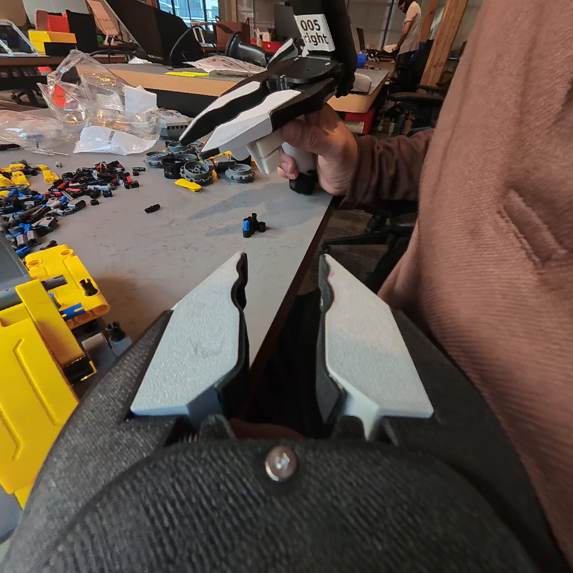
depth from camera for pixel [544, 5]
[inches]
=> 3.6
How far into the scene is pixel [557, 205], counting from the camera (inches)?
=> 3.3
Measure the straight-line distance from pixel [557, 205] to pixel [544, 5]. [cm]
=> 7.6
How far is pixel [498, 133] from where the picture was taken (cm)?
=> 10.8
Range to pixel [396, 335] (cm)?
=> 8.4
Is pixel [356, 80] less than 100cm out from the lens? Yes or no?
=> yes
